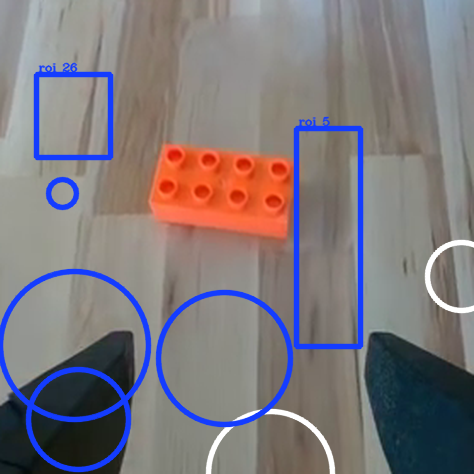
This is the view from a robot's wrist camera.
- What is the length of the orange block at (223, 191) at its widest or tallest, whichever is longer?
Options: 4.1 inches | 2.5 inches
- 2.5 inches
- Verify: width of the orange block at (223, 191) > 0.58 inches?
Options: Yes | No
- Yes
